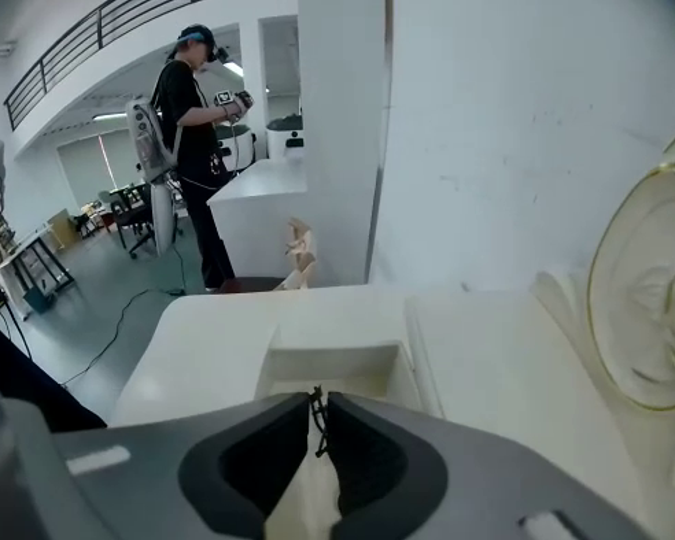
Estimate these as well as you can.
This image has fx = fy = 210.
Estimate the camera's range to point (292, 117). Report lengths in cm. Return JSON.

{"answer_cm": 175.9}

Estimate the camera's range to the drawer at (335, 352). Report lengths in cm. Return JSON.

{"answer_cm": 15.3}

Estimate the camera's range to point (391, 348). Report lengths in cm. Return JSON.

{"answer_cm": 16.1}

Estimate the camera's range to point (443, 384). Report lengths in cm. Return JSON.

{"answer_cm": 10.5}

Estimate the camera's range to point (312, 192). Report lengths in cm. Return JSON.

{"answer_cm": 74.6}

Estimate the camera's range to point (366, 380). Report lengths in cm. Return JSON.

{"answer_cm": 16.7}

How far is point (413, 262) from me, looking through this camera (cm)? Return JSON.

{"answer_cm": 53.5}

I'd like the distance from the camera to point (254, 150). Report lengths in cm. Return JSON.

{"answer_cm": 207.6}

